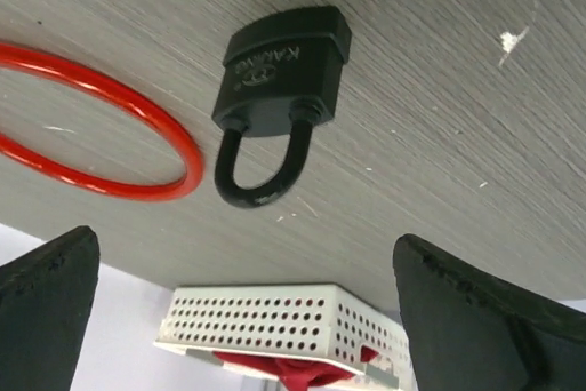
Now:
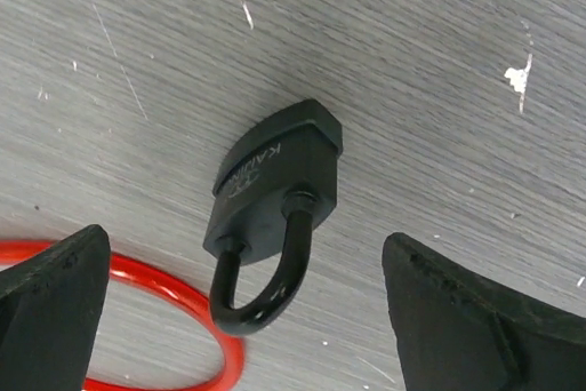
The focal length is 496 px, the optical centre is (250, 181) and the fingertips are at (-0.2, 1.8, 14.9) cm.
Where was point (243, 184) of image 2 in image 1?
[259, 77]
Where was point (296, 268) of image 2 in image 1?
[296, 171]
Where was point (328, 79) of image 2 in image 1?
out of view
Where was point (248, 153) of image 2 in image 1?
[266, 43]
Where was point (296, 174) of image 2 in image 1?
[308, 87]
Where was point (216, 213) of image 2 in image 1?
[226, 91]
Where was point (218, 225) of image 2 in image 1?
[228, 106]
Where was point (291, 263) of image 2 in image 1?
[293, 164]
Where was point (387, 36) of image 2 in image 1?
out of view
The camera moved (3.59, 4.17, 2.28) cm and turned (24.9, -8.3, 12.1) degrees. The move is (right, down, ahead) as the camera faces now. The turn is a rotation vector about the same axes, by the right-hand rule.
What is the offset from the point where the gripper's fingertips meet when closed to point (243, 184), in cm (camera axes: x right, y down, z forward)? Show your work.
In image 1: (259, 77)
Lens distortion: small
Without the rotation = (259, 77) rotated by (-24.9, 8.3, -12.1) degrees = (333, 287)
Parallax in y = 287 - 184 = 103 px
Pixels from centre = 287 - 181 = 106 px
Depth = (focal length * move down - pixels from centre * move ahead) / parallax = (496 * 4.17 - 106 * 2.28) / 103 = (2068.32 - 241.68) / 103 = 1826.64 / 103 = 17.7 cm
Right of the camera = (x - centre x) * depth / focal length = (243 - 250) * 17.7 / 496 = -0.2 cm
Down from the camera = (y - centre y) * depth / focal length = (184 - 181) * 17.7 / 496 = 0.1 cm
Offset = (right, down, depth) - fingertips = (-0.2, 0.1, 17.7) - (-0.2, 1.8, 14.9) = (0.0, -1.7, 2.8) cm
Between the fingers? no
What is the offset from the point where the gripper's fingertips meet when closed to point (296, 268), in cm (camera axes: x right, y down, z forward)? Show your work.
In image 1: (296, 171)
Lens distortion: small
Without the rotation = (296, 171) rotated by (-24.9, 8.3, -12.1) degrees = (399, 381)
Parallax in y = 381 - 268 = 113 px
Pixels from centre = 381 - 181 = 200 px
Depth = (focal length * move down - pixels from centre * move ahead) / parallax = (496 * 4.17 - 200 * 2.28) / 113 = (2068.32 - 456) / 113 = 1612.32 / 113 = 14.3 cm
Right of the camera = (x - centre x) * depth / focal length = (296 - 250) * 14.3 / 496 = 1.3 cm
Down from the camera = (y - centre y) * depth / focal length = (268 - 181) * 14.3 / 496 = 2.5 cm
Offset = (right, down, depth) - fingertips = (1.3, 2.5, 14.3) - (-0.2, 1.8, 14.9) = (1.5, 0.7, -0.6) cm
Between the fingers? yes
